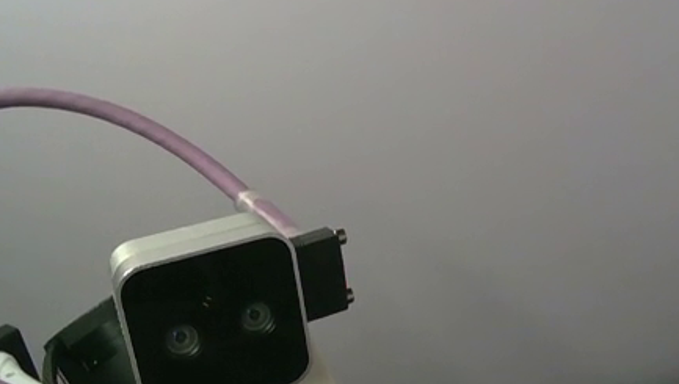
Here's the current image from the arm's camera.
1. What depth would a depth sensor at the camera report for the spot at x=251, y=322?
6.7 in
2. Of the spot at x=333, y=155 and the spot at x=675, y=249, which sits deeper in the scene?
the spot at x=675, y=249
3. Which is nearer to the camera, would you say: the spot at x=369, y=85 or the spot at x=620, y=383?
the spot at x=369, y=85
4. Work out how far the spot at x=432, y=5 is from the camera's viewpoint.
23.2 in
